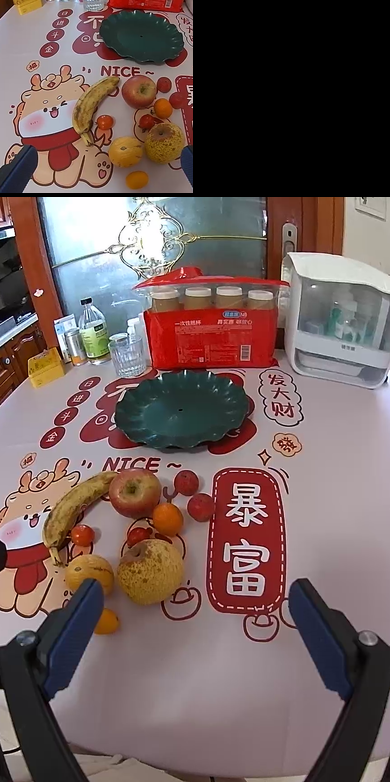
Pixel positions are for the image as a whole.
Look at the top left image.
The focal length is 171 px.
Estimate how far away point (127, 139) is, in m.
0.25
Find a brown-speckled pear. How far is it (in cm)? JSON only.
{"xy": [165, 143], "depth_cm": 23.9}
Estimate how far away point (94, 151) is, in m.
0.28
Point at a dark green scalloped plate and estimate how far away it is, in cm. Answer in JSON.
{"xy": [141, 37], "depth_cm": 44.2}
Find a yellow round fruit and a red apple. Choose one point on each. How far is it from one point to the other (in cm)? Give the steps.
Yellow round fruit: at (125, 152), depth ≈ 23.9 cm
Red apple: at (138, 91), depth ≈ 29.4 cm
Gap in the image plane ≈ 9.4 cm
Depth gap = 29.4 − 23.9 = 5.5 cm
Straight-line distance = √(gap in the image plane² + depth gap²) = √(9.4² + 5.5²) = 10.9 cm
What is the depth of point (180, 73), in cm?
38.6
